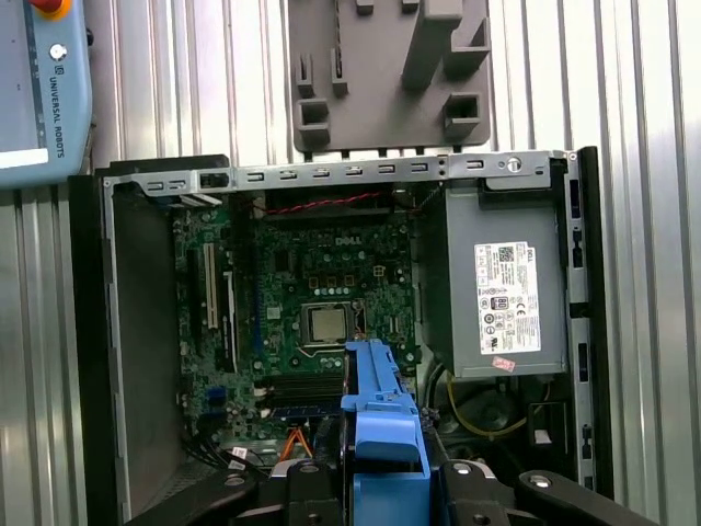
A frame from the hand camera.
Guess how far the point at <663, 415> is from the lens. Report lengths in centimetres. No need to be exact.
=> 46 cm.
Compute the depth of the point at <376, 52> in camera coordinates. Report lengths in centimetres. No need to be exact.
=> 45 cm.
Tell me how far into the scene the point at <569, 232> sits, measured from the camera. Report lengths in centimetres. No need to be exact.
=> 29 cm.
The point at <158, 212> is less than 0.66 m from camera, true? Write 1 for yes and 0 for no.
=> 1
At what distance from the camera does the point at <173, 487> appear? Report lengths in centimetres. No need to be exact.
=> 40 cm.
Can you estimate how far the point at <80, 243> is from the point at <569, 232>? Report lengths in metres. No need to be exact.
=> 0.33 m.
